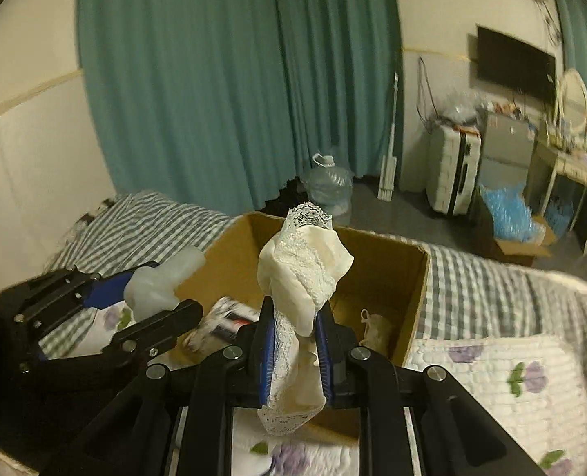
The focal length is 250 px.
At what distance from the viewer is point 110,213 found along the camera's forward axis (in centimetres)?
60.3

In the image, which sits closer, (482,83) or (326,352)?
(326,352)

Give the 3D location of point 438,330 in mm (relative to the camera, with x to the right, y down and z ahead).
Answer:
(172, 111, 250)

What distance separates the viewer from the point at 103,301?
0.119 meters

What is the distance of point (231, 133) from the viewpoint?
4.177 ft

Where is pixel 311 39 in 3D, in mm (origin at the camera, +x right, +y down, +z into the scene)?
(131, -1484, 1447)

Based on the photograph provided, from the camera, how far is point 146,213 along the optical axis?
54.9cm

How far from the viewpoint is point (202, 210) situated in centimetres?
55.5

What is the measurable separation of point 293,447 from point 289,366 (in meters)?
0.177

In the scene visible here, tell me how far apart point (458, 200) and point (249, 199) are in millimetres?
1351

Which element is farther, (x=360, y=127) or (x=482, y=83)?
(x=360, y=127)

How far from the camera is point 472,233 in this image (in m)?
1.343

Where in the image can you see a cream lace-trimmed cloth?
(302, 276)

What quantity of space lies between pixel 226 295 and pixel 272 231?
0.094 m

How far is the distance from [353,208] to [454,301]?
1.504 m

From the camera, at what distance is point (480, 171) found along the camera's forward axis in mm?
1189

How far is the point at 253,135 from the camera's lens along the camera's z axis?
1.463m

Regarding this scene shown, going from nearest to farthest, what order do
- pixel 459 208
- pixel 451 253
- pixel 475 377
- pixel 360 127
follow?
pixel 475 377 < pixel 451 253 < pixel 459 208 < pixel 360 127
